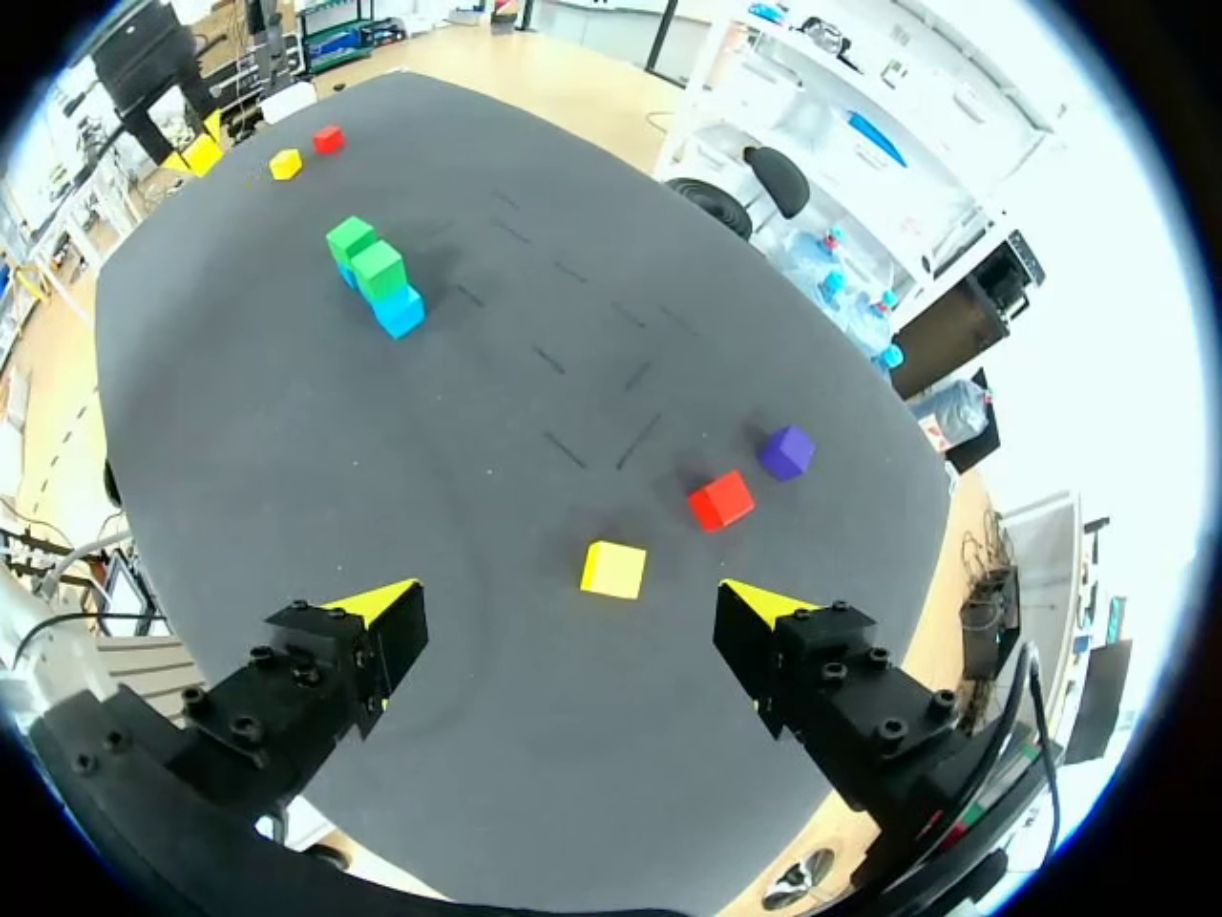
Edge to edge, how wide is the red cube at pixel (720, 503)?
approximately 0.044 meters
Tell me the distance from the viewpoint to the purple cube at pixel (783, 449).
approximately 0.283 meters
